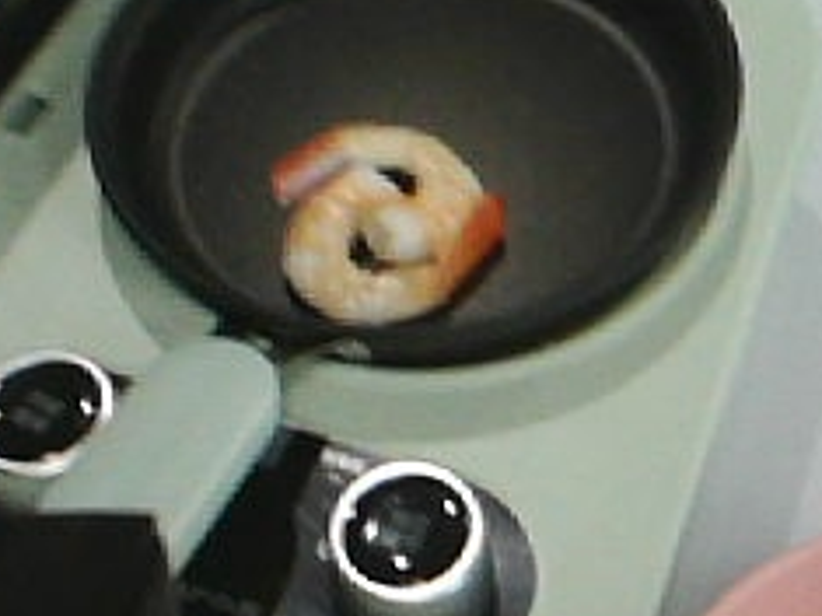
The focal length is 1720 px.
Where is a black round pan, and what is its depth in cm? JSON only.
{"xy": [491, 8], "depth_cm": 48.3}
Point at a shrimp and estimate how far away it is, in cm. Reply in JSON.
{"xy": [390, 232], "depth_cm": 41.1}
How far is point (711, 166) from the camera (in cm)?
41.0
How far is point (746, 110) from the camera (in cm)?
45.3
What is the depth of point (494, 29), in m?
0.478
